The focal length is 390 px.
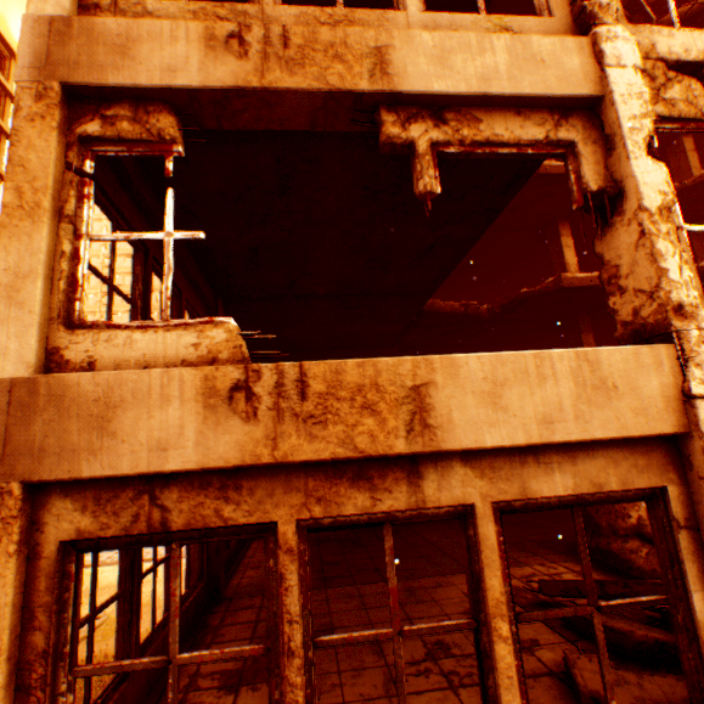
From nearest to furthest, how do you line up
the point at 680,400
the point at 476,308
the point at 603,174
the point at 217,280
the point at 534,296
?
the point at 680,400, the point at 603,174, the point at 217,280, the point at 534,296, the point at 476,308

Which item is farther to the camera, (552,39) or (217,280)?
(217,280)

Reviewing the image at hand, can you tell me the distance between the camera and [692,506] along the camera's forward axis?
9.65 ft

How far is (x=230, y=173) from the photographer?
14.9 feet

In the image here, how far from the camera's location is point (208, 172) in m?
4.49

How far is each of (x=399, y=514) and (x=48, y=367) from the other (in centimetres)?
265

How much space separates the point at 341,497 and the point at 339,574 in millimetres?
6035

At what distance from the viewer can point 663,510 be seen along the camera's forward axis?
9.72ft

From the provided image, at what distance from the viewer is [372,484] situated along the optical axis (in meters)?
2.70

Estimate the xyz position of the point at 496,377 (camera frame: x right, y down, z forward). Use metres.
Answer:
(1.05, 0.19, 2.87)

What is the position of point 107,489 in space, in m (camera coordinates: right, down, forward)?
(-1.61, 0.91, 2.49)

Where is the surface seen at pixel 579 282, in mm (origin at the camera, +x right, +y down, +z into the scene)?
(5283, -1597, 9284)

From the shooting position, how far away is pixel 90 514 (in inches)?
95.9

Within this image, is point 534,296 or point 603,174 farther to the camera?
point 534,296

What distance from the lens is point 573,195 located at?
3.66 meters

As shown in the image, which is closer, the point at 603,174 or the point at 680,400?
the point at 680,400

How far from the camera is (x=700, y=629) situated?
273 cm

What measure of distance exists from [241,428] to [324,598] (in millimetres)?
5308

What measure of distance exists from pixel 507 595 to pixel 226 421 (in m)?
2.27

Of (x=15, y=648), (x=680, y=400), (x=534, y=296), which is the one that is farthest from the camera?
(x=534, y=296)

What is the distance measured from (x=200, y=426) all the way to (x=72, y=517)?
98 cm

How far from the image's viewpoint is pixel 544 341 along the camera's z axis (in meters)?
14.1

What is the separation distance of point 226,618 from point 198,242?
5813 millimetres
